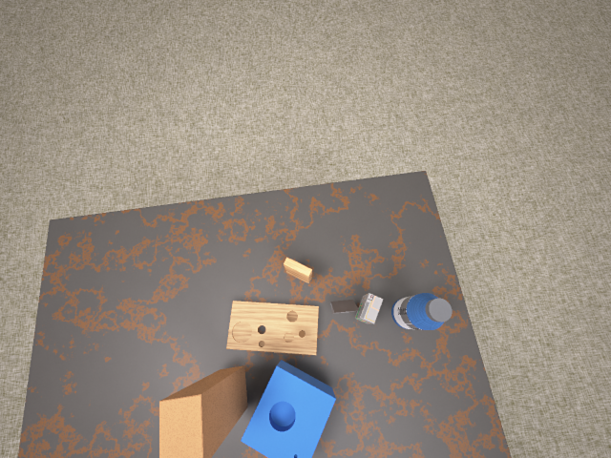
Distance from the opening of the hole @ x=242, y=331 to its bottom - 0.004 m
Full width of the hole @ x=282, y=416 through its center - 0.037 m
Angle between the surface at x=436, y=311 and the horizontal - 1°
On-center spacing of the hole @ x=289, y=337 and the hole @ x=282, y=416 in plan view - 0.101 m
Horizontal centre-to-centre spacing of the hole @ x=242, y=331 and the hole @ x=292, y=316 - 0.089 m
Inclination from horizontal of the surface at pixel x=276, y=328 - 0°
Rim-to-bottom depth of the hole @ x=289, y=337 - 0.005 m
